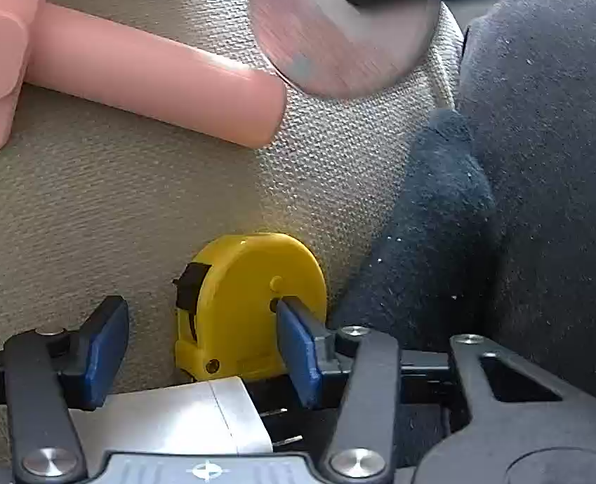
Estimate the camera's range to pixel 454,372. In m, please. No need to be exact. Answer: 0.09 m or so.
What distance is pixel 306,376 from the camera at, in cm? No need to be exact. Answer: About 11 cm from the camera.
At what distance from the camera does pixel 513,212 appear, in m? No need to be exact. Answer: Its depth is about 0.23 m.
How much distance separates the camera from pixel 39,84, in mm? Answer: About 146 mm from the camera.
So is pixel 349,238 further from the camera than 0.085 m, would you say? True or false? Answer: true
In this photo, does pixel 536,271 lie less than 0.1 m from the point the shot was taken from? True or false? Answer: false
